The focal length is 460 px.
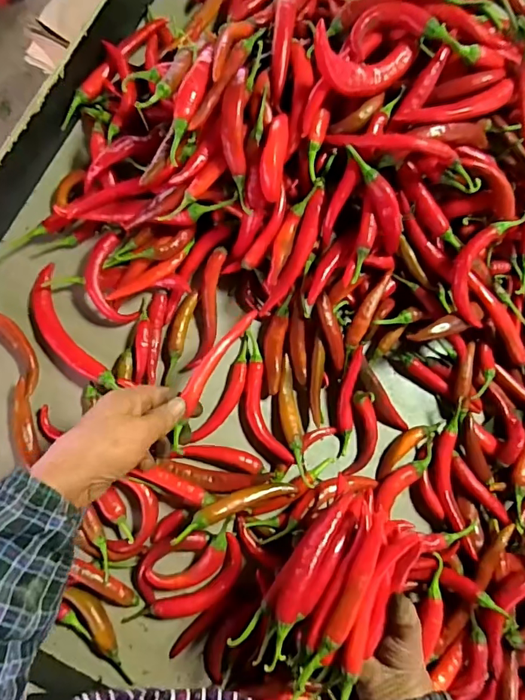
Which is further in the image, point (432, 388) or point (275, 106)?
point (432, 388)

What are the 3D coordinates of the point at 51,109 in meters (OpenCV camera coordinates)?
(-0.211, -0.240, 0.463)

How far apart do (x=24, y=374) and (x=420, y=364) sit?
39.8 centimetres

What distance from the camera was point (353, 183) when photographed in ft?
1.34

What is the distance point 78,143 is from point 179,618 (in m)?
0.50

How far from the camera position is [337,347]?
461 mm

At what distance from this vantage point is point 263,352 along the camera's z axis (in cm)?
47.2

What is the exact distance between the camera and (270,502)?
0.44 m

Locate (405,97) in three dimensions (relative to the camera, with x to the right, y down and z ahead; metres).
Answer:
(0.123, -0.218, 0.400)

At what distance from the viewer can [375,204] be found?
408mm

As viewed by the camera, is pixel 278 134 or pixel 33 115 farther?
pixel 33 115

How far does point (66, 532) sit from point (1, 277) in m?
0.30

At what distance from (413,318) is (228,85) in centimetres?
27.2

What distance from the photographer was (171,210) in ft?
1.45

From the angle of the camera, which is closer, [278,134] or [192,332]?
[278,134]

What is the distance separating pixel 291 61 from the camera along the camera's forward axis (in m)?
0.41

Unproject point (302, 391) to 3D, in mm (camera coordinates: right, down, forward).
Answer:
(41, 42, 474)

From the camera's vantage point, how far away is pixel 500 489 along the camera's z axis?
456mm

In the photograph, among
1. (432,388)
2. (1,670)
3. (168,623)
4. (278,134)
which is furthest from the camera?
(432,388)

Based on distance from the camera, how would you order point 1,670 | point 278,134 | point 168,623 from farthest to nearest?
point 168,623, point 278,134, point 1,670

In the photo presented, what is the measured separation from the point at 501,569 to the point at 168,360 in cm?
37.6

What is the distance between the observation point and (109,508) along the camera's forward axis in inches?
17.30

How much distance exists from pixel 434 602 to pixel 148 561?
0.27 m
